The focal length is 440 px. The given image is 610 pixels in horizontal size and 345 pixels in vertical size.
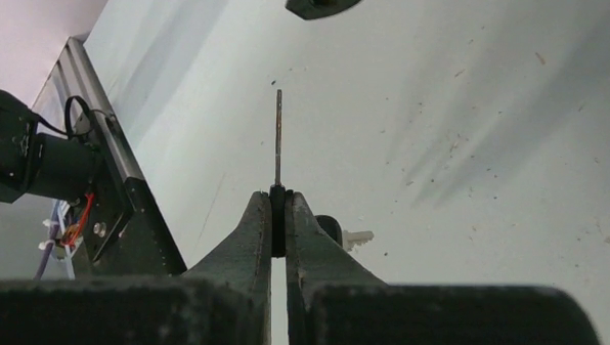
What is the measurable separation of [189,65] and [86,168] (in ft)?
0.50

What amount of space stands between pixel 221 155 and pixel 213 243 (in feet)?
0.22

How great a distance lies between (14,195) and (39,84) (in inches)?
14.52

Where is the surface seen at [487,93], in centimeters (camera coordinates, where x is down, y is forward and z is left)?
(-3.9, 21.7, -8.9)

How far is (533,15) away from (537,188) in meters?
0.08

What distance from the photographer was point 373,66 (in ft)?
0.88

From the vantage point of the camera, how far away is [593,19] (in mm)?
195

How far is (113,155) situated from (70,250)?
4.50 inches

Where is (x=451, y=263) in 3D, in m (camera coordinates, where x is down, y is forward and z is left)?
(0.042, 0.209, -0.067)

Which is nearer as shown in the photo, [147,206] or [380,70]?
[380,70]

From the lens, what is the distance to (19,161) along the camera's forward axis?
1.231 ft

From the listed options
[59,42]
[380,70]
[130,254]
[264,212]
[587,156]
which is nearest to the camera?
[264,212]

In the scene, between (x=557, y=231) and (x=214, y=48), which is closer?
(x=557, y=231)

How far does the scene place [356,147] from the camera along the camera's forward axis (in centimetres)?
26.0

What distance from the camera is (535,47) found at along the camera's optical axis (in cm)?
20.8

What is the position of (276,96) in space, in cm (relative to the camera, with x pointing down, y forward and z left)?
(-5.5, 31.5, 2.1)

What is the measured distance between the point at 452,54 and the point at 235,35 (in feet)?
0.65

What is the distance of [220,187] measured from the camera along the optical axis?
33.0 centimetres

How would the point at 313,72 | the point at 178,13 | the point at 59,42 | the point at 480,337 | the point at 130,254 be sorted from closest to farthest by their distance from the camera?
the point at 480,337, the point at 313,72, the point at 130,254, the point at 178,13, the point at 59,42

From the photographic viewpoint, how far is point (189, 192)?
354mm

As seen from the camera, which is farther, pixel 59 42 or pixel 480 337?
pixel 59 42

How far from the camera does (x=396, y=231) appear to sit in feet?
0.76

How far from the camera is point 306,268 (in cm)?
8.4
